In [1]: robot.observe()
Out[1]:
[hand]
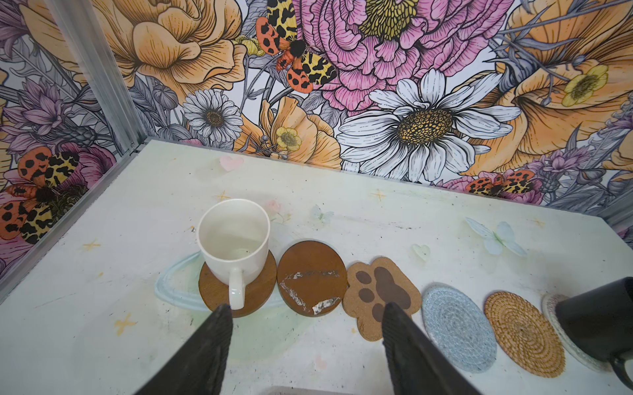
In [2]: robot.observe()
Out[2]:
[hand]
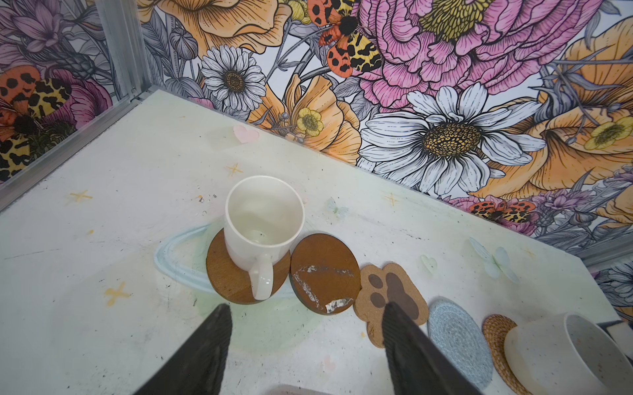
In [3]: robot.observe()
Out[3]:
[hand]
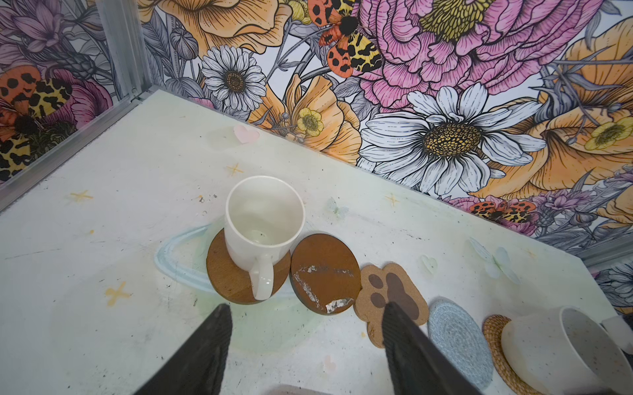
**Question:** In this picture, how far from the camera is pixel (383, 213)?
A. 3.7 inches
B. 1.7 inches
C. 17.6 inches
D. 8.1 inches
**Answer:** C. 17.6 inches

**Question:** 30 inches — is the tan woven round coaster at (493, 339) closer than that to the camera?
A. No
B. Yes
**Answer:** B. Yes

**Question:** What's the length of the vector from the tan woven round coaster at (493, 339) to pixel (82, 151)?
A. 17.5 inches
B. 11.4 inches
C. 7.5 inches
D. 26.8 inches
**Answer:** D. 26.8 inches

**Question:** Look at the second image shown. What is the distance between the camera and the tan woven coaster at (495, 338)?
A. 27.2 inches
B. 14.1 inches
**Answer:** B. 14.1 inches

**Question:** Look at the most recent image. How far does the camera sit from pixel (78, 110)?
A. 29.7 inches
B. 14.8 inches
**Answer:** B. 14.8 inches

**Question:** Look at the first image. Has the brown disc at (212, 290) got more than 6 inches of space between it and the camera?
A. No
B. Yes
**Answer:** B. Yes

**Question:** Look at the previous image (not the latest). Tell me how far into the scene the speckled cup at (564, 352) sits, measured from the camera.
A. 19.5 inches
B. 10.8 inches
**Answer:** B. 10.8 inches

